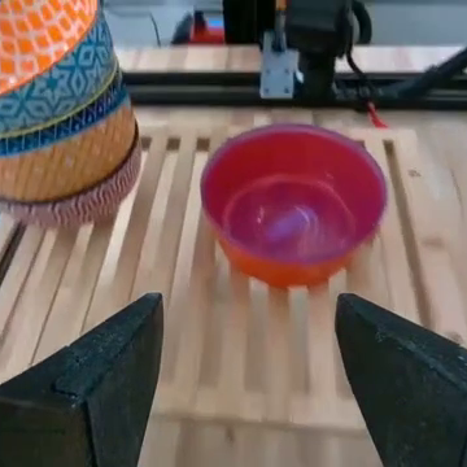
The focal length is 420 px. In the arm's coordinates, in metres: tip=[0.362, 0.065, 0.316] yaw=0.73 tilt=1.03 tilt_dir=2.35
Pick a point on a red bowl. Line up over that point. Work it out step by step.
Red bowl: pixel (293, 206)
Going straight down, the gripper lands at: (254, 447)
Gap right in the image ≈ 0.037 m
Gap up in the image ≈ 0.157 m
Image right, in the arm's axes = (cos(yaw), sin(yaw)) = (cos(0.73), sin(0.73)) = (0.745, 0.667)
Image up, in the arm's axes = (-sin(yaw), cos(yaw)) = (-0.667, 0.745)
Move = gap right × image right + gap up × image up = 0.037 × (0.745, 0.667) + 0.157 × (-0.667, 0.745) = (-0.077, 0.142) m
Goal = tip + move = (0.362, 0.065) + (-0.077, 0.142) = (0.285, 0.207) m
Distance to move = √((-0.077)² + 0.142²) = 0.162 m
Lined up before moving (within 0.02 m)? 0.162 ≥ 0.02, so no
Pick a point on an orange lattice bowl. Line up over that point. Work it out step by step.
Orange lattice bowl: pixel (7, 47)
Going straight down, the gripper lands at: (254, 447)
Gap right in the image ≈ -0.149 m
Gap up in the image ≈ 0.216 m
Image right, in the arm's axes = (cos(yaw), sin(yaw)) = (cos(0.73), sin(0.73)) = (0.745, 0.667)
Image up, in the arm's axes = (-sin(yaw), cos(yaw)) = (-0.667, 0.745)
Move = gap right × image right + gap up × image up = -0.149 × (0.745, 0.667) + 0.216 × (-0.667, 0.745) = (-0.255, 0.062) m
Goal = tip + move = (0.362, 0.065) + (-0.255, 0.062) = (0.107, 0.127) m
Distance to move = √((-0.255)² + 0.062²) = 0.262 m
Lined up before moving (within 0.02 m)? 0.262 ≥ 0.02, so no
